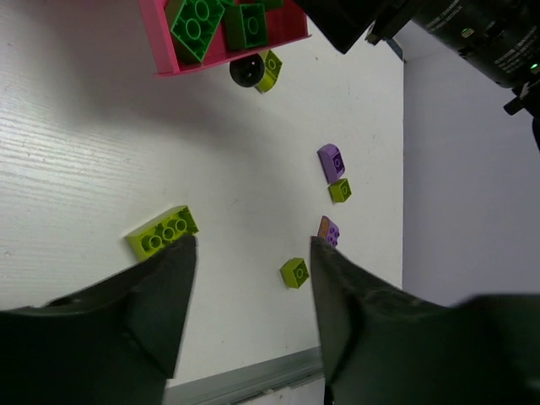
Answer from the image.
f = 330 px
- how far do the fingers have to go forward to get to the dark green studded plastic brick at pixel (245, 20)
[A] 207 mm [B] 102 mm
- A
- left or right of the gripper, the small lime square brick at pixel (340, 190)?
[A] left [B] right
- B
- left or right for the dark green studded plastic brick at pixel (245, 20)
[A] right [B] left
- B
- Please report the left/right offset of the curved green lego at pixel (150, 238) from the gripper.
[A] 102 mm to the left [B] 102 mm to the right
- A
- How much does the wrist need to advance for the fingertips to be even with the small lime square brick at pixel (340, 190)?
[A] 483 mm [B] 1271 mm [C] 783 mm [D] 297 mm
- D
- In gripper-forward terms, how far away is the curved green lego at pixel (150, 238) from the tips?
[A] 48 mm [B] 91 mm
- B
